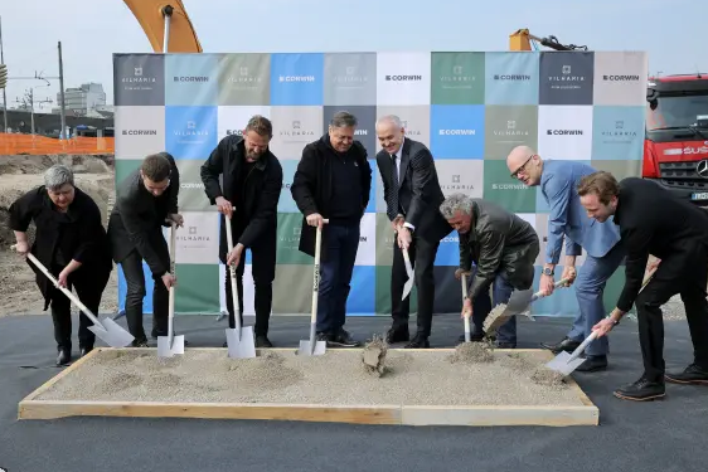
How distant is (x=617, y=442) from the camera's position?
2.71 meters

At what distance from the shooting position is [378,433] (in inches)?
110

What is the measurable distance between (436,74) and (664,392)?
267 cm

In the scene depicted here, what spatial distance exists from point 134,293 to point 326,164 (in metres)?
1.39

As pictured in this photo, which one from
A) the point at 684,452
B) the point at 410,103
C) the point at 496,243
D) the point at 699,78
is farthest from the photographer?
the point at 699,78

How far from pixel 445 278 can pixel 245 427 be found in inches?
98.5

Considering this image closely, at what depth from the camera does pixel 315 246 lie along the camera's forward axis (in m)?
4.09

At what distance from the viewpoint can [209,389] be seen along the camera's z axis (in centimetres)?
316

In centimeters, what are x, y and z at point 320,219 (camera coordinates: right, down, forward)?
(-20, -10, 390)

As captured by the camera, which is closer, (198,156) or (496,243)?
(496,243)

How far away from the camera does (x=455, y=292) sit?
16.5ft

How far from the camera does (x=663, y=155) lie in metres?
8.80

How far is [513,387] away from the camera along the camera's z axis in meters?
3.14

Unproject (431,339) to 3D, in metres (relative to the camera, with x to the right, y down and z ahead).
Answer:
(0.52, 0.70, 4.45)

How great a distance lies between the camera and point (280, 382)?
3.24 m

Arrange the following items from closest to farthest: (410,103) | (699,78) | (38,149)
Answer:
(410,103), (699,78), (38,149)

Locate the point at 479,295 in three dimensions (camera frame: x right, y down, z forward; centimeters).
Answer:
(75, 35, 396)

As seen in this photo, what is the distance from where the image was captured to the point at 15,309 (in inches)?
233

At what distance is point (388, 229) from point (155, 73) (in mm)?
2081

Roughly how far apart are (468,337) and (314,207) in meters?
1.19

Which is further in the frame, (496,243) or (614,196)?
(496,243)

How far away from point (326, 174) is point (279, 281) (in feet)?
4.15

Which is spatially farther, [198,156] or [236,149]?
[198,156]
